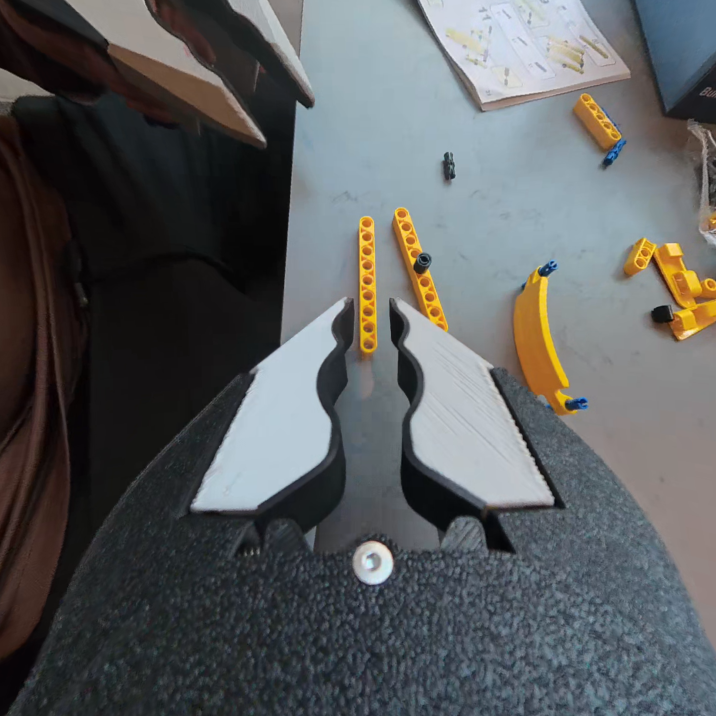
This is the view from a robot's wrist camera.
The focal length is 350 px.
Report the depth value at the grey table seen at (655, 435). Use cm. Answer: about 16.5cm
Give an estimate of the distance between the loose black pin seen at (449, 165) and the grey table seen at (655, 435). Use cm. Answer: about 17.6cm
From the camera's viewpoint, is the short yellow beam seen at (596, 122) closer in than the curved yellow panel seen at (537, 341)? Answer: no
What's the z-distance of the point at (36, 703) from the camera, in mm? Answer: about 47mm
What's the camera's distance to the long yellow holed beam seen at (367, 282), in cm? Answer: about 17.0cm
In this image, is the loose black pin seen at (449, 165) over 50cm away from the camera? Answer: no
